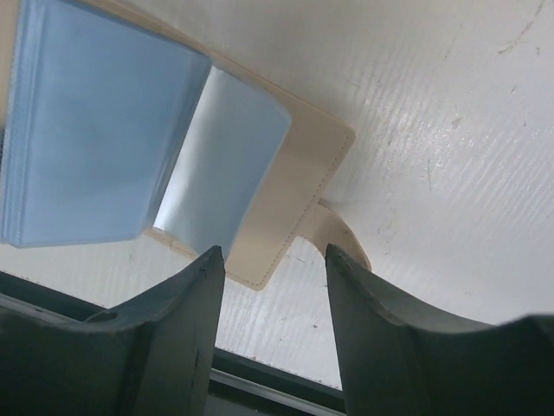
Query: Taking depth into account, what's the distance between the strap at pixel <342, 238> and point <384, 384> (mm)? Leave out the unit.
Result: 112
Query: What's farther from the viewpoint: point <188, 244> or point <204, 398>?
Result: point <188, 244>
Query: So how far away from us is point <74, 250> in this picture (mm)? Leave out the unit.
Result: 201
